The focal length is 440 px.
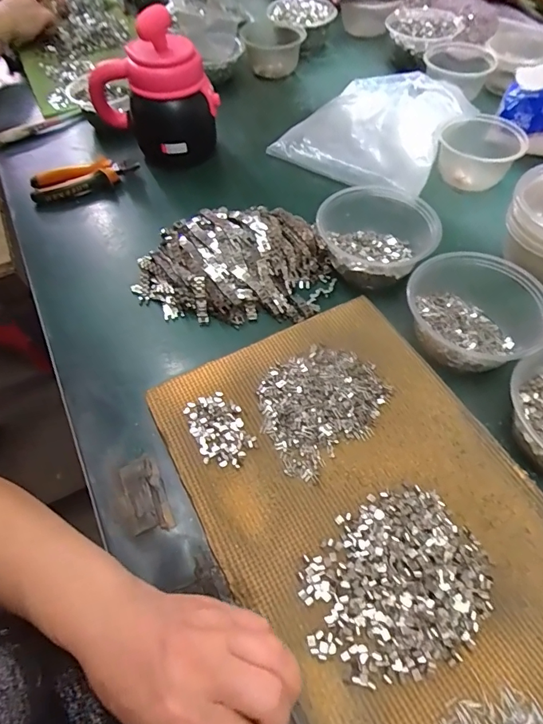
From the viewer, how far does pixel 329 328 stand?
18.92 inches

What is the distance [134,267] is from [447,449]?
0.40m

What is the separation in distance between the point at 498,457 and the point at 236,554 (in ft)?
0.80

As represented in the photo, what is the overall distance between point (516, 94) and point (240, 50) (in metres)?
0.46

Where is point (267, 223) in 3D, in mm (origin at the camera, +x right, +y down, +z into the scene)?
(-4, -161, 512)

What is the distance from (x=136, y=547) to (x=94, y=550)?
49 mm

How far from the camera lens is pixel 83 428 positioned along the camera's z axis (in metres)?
0.42

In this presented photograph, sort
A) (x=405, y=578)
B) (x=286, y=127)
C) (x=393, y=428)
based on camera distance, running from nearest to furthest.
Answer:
(x=405, y=578) → (x=393, y=428) → (x=286, y=127)

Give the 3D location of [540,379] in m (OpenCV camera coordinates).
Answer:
(0.254, 0.016, 0.418)

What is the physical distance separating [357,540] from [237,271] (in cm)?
30.0

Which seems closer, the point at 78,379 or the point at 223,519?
the point at 223,519

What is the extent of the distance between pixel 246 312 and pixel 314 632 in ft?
1.02

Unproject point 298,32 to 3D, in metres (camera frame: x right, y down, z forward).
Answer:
(0.050, -0.599, 0.806)

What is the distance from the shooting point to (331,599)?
32.8 centimetres

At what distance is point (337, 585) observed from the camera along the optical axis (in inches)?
13.07

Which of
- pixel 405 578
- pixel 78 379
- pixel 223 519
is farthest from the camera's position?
pixel 78 379

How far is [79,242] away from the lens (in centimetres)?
57.1

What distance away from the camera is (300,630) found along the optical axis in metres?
0.32

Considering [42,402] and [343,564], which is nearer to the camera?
[343,564]

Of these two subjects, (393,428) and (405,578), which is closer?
(405,578)

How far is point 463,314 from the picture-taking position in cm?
47.6

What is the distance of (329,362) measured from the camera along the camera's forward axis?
44.3 centimetres

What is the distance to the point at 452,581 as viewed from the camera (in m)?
0.33
